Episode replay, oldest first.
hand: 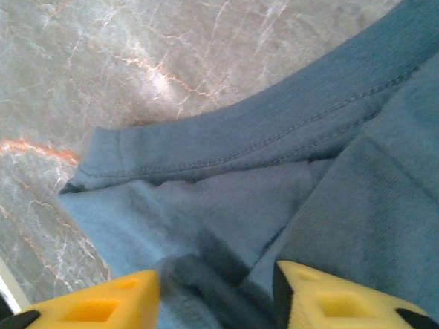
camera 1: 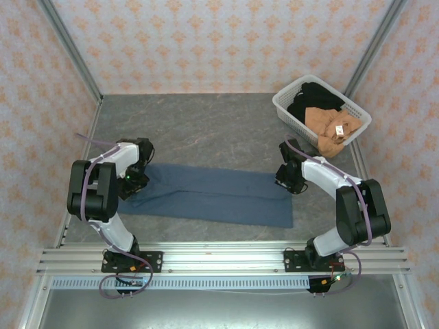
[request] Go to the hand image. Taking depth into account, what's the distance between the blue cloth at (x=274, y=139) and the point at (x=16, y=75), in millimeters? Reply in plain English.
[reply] Measured in 3D, the distance from the blue cloth at (x=274, y=139) to the point at (x=16, y=75) is 138 mm.
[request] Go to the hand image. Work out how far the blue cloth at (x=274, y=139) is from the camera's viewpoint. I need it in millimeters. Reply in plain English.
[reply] Along the camera's viewing axis, the blue cloth at (x=274, y=139) is 96 mm out.
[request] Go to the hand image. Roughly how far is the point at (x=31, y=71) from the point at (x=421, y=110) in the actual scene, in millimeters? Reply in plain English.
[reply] The segment joining the point at (x=31, y=71) and the point at (x=421, y=110) has a length of 163 mm.
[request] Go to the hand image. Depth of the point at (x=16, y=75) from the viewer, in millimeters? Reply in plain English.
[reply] Measured from the camera, the point at (x=16, y=75) is 147 mm away.
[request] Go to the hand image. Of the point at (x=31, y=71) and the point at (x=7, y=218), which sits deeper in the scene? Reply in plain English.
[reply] For the point at (x=31, y=71) versus the point at (x=7, y=218), the deeper object is the point at (x=7, y=218).
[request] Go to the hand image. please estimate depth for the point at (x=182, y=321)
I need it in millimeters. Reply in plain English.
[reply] Along the camera's viewing axis, the point at (x=182, y=321) is 99 mm out.
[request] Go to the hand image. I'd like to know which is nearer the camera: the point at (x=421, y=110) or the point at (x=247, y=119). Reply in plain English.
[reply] Weighing the point at (x=421, y=110) against the point at (x=247, y=119) for camera distance, the nearer is the point at (x=421, y=110).
